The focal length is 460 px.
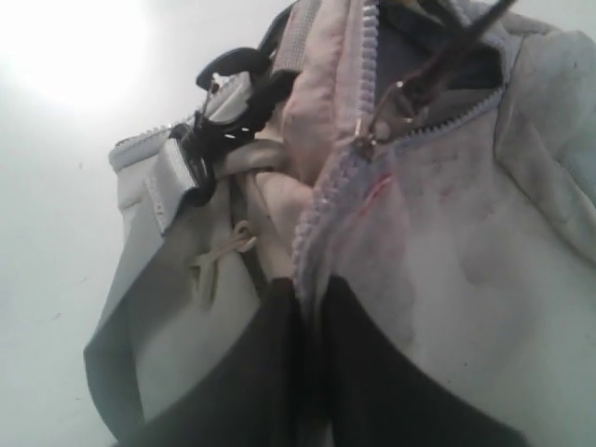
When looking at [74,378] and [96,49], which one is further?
[96,49]

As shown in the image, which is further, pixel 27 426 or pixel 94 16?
pixel 94 16

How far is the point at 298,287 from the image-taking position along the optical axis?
4.29 inches

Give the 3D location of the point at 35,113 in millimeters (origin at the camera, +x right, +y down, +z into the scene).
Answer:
(-193, -66, 343)

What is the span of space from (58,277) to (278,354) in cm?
23.1

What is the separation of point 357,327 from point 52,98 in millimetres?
344

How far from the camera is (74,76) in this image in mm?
367

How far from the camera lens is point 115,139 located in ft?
1.08

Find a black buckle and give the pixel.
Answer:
[234, 75]

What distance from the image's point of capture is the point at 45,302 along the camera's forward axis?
25.9 cm

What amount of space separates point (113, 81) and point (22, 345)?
0.685 ft

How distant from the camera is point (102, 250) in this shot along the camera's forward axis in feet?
0.92

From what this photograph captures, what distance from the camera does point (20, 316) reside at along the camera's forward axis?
0.833ft

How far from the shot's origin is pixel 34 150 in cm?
32.2

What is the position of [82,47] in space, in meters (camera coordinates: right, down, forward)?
(-0.180, -0.130, 0.388)

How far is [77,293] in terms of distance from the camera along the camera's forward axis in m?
0.26

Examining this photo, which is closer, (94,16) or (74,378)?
(74,378)
